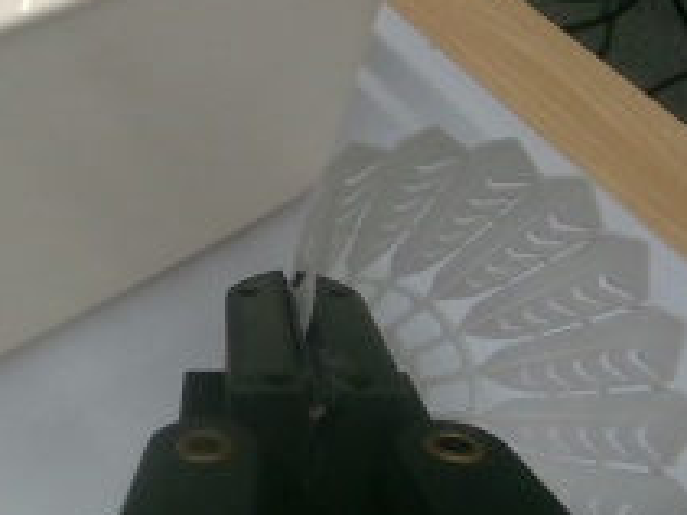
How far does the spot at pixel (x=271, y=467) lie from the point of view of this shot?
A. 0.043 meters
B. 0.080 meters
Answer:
B.
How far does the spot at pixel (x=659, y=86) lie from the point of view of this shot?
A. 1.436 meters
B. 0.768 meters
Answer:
A.
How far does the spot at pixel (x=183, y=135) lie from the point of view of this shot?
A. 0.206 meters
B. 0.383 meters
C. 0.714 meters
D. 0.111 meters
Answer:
A.
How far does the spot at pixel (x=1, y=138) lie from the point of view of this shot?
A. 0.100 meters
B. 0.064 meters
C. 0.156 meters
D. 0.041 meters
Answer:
C.
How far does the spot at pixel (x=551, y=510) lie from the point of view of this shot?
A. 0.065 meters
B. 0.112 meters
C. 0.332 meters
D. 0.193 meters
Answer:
A.
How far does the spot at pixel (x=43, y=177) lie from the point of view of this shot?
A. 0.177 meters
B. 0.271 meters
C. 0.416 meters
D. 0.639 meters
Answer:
A.
